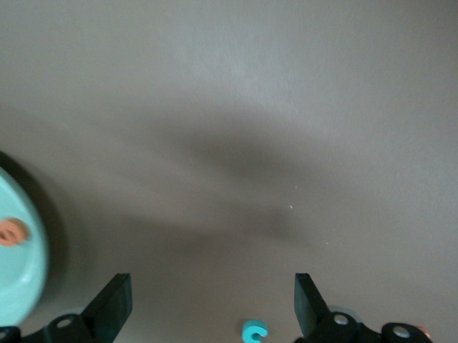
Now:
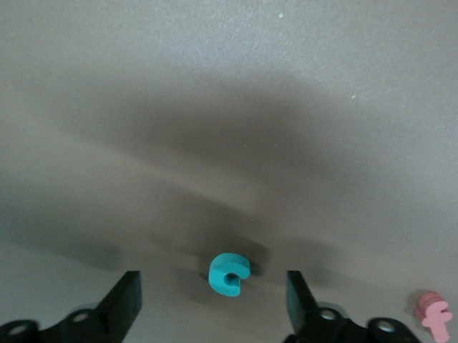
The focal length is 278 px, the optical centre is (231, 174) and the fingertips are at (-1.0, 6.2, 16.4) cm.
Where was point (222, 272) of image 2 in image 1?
[250, 332]
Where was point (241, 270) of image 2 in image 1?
[262, 331]
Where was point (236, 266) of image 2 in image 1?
[259, 329]
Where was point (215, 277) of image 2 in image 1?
[246, 334]
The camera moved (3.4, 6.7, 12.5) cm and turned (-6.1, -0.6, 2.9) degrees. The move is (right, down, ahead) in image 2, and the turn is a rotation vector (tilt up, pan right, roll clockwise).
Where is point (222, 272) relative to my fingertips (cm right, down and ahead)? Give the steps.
Same point in image 1: (250, 332)
Lens distortion: small
With the camera's turn undone = (250, 332) rotated by (6.1, 0.6, -2.9) degrees = (259, 294)
Parallax in x = 259 - 222 = 37 px
Pixels from centre = 259 - 231 = 28 px
Depth = (focal length · move right - pixels from centre · move ahead) / parallax = (278 · 3.4 - 28 · 12.5) / 37 = (945.2 - 350) / 37 = 595.2 / 37 = 16.1 cm
Right of the camera = (x - centre x) · depth / focal length = (222 - 231) · 16.1 / 278 = -0.5 cm
Down from the camera = (y - centre y) · depth / focal length = (272 - 174) · 16.1 / 278 = 5.7 cm
Offset = (right, down, depth) - fingertips = (-0.5, 5.7, 16.1) - (-1.0, 6.2, 16.4) = (0.5, -0.5, -0.3) cm
Is that point where the fingertips would close? yes
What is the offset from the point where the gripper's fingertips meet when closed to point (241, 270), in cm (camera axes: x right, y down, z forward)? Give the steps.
Same point in image 1: (262, 331)
Lens distortion: small
With the camera's turn undone = (262, 331) rotated by (6.1, 0.6, -2.9) degrees = (270, 293)
Parallax in x = 270 - 241 = 29 px
Pixels from centre = 270 - 231 = 39 px
Depth = (focal length · move right - pixels from centre · move ahead) / parallax = (278 · 3.4 - 39 · 12.5) / 29 = (945.2 - 487.5) / 29 = 457.7 / 29 = 15.8 cm
Right of the camera = (x - centre x) · depth / focal length = (241 - 231) · 15.8 / 278 = 0.6 cm
Down from the camera = (y - centre y) · depth / focal length = (270 - 174) · 15.8 / 278 = 5.5 cm
Offset = (right, down, depth) - fingertips = (0.6, 5.5, 15.8) - (-1.0, 6.2, 16.4) = (1.6, -0.7, -0.6) cm
Is that point where the fingertips would close? yes
